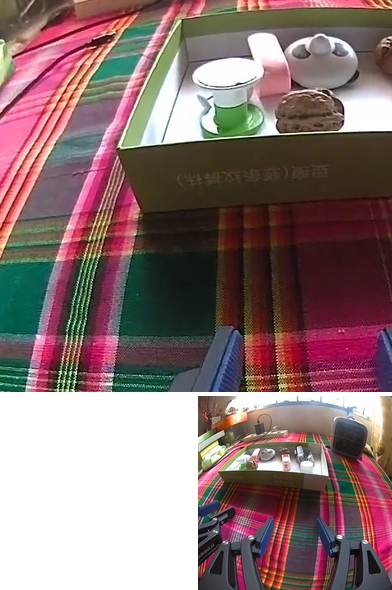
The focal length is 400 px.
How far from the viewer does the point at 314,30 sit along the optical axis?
0.244m

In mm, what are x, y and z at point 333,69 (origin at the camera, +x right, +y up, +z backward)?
(77, 76, -216)

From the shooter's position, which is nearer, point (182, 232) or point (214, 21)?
point (182, 232)

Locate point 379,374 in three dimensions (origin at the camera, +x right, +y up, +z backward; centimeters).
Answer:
(4.8, -4.9, -9.1)

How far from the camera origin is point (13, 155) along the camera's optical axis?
0.247 metres

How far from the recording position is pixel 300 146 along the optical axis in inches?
5.58

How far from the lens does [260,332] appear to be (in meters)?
0.127

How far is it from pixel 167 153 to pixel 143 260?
4.4 cm

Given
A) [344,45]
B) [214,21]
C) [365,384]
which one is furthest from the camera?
[214,21]

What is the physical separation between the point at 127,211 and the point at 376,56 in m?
0.174

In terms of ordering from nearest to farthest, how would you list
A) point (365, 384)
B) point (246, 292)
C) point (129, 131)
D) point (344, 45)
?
point (365, 384) → point (246, 292) → point (129, 131) → point (344, 45)

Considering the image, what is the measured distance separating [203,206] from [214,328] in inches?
2.20

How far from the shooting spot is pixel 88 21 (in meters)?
0.436

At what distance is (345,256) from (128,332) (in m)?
0.086

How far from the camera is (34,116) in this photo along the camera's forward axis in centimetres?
27.7

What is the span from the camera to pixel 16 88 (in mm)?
328

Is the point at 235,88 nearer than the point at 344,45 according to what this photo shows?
Yes

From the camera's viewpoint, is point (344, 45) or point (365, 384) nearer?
point (365, 384)

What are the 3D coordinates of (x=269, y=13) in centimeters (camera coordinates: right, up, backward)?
(4.2, 12.3, -24.3)

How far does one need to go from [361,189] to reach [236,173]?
0.052 m

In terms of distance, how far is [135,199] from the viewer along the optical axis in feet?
0.612

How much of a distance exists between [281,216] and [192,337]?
0.203 feet

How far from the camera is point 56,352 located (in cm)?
13.9
